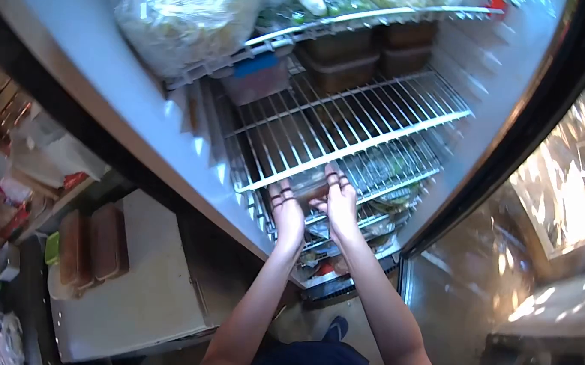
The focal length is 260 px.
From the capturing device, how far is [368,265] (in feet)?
1.33

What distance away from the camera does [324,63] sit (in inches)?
15.37

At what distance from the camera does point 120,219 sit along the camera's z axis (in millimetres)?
780

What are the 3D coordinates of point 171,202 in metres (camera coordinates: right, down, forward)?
(-0.115, 0.017, 0.231)

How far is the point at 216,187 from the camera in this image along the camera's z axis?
1.021ft

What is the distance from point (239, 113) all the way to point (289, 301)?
1.23m

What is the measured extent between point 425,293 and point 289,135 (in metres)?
1.06

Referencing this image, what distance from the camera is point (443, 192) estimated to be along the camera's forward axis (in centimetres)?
63.2

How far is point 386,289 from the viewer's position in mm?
386

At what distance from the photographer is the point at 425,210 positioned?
781mm

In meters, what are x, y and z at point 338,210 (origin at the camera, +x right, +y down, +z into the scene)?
(0.079, 0.047, 0.443)

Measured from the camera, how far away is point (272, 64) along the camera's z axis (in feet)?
1.28

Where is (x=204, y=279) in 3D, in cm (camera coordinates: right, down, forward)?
(-27.0, 28.9, 73.2)

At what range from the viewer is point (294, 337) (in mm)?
1307

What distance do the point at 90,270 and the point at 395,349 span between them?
0.90 meters
